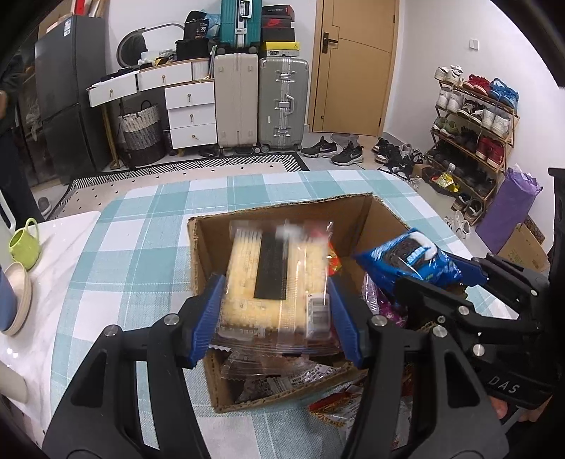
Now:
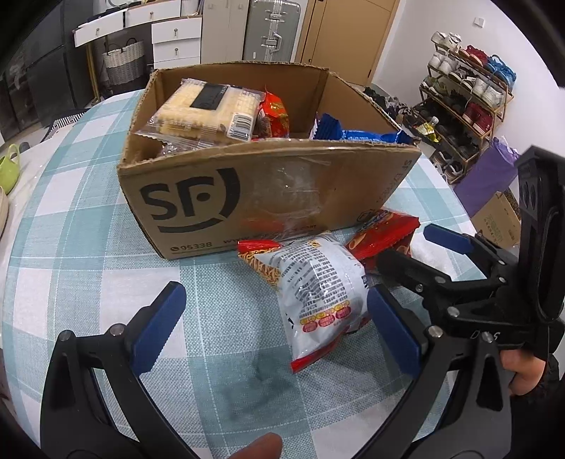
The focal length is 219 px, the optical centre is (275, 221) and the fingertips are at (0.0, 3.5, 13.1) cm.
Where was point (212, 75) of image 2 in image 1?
[263, 214]
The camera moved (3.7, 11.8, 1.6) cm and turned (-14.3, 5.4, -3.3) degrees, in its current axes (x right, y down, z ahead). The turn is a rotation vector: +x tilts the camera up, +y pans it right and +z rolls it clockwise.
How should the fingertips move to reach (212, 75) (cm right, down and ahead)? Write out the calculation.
In image 1: (263, 214)
Lens distortion: too large to triangulate
Depth: about 20.8 cm
Right of the camera: about -7.4 cm
Down from the camera: about -17.2 cm
From the fingertips = (right, down, depth) - fingertips = (-7.4, -17.2, 20.8) - (0.0, 3.5, 13.1) = (-7.4, -20.7, 7.7) cm
Between the fingers? no
